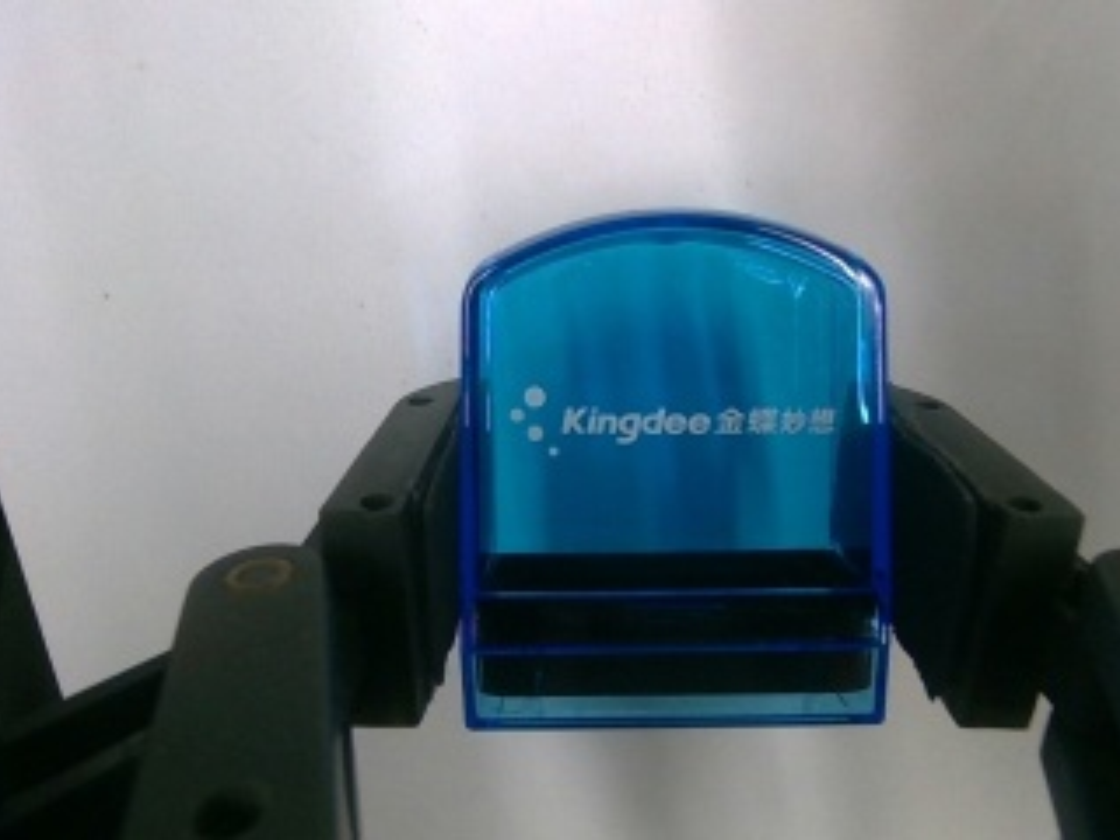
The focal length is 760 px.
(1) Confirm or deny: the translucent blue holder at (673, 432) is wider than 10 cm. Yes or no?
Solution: No.
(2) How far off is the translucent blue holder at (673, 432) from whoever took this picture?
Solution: 84 mm.
